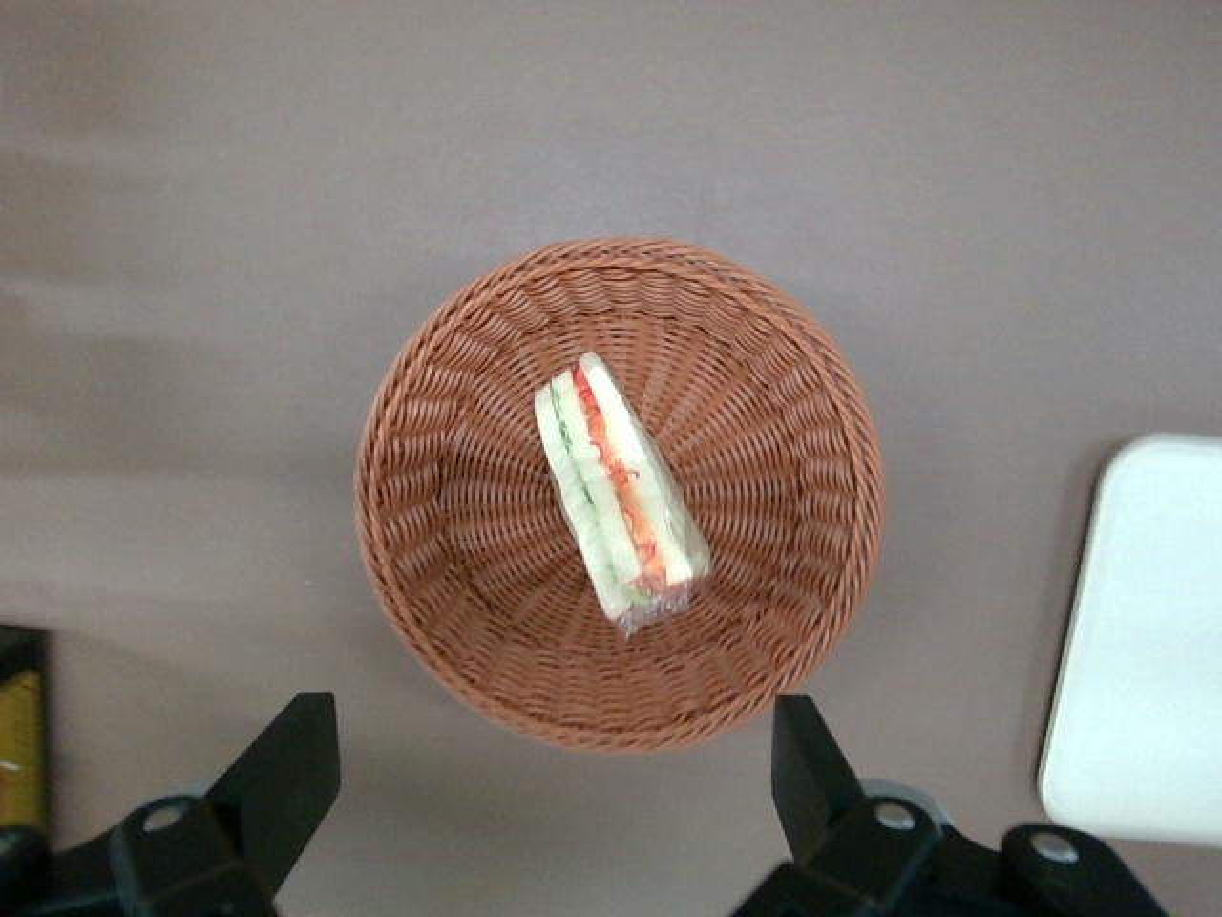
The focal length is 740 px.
Question: Wider than 60 centimeters? I mean the basket.
[a] No
[b] Yes
Answer: a

Question: 3.2 centimeters of clearance, enough for the sandwich?
[a] No
[b] Yes
Answer: a

Question: In this picture, how far from the camera is the basket?
[a] 8.6 centimeters
[b] 26.1 centimeters
[c] 15.0 centimeters
[d] 45.6 centimeters
Answer: d

Question: Estimate the real-world distance between the tray near (x=1146, y=652) and the sandwich near (x=615, y=491).
[a] 17.6 centimeters
[b] 12.0 centimeters
[c] 37.8 centimeters
[d] 25.8 centimeters
Answer: c

